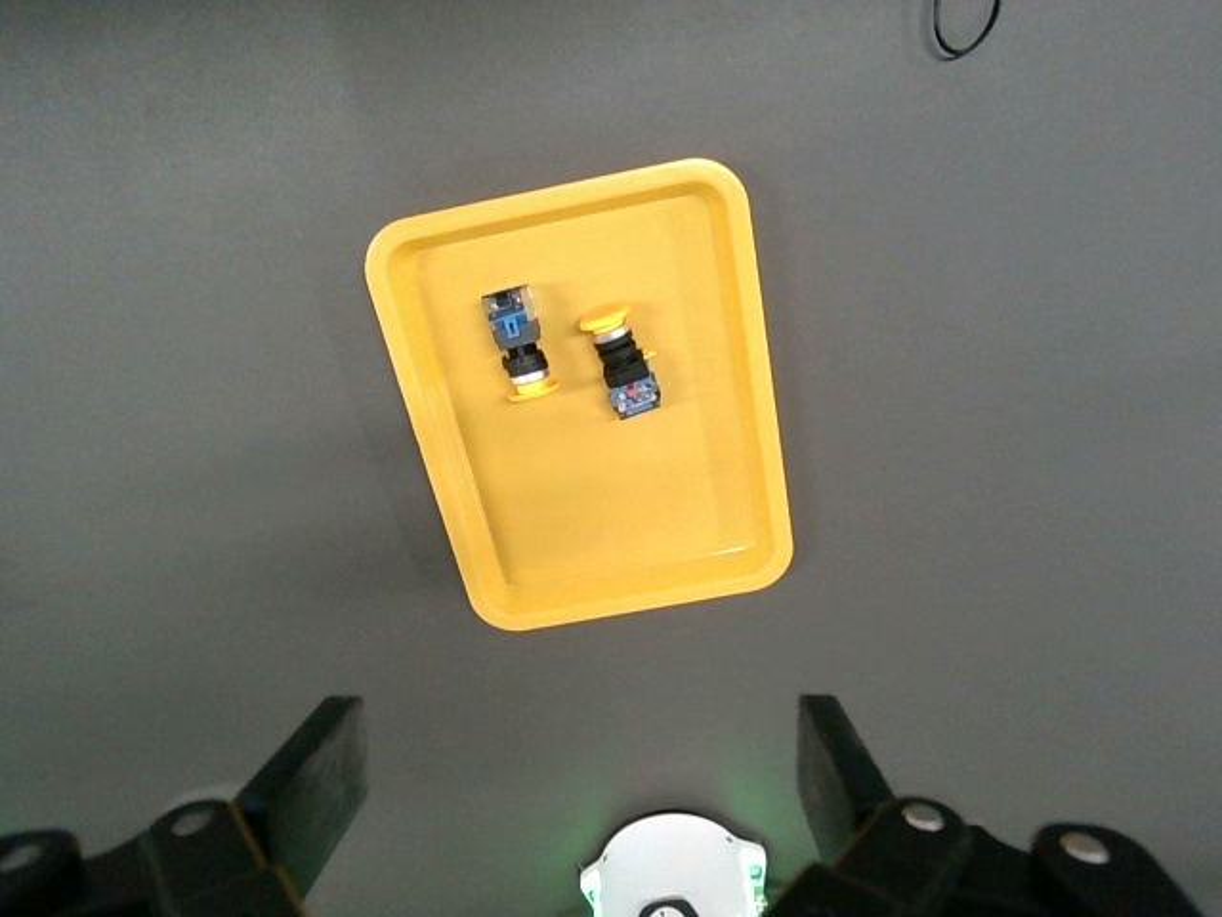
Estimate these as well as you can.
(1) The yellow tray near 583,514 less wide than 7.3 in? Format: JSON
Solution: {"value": false}
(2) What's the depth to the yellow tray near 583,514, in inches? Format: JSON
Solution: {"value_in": 23.9}
